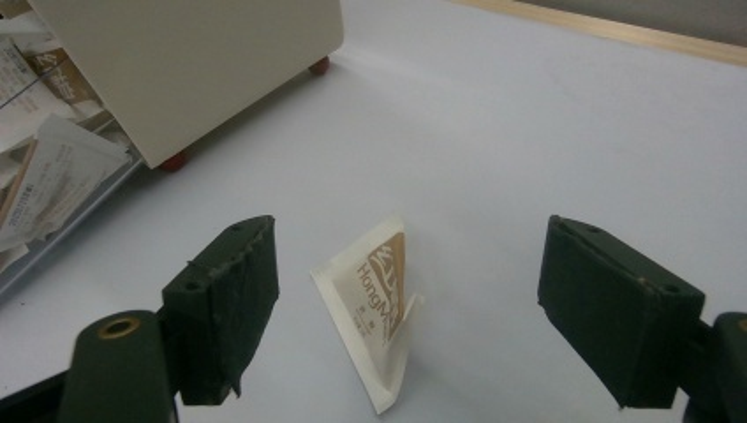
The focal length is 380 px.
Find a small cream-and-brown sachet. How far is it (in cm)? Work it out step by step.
Location: (374, 305)
Edges: (340, 337), (416, 301)
Size in the image = √((416 − 340)² + (337 − 301)²) = 84 px
Real size ≈ 3.6 cm
Distance = focal length × real size ÷ size in the image = 380 × 3.6 ÷ 84 = 16.3 cm
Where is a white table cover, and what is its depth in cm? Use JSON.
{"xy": [564, 133], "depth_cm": 22.6}
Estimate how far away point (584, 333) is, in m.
0.082
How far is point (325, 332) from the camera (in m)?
0.162
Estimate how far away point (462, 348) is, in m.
0.154
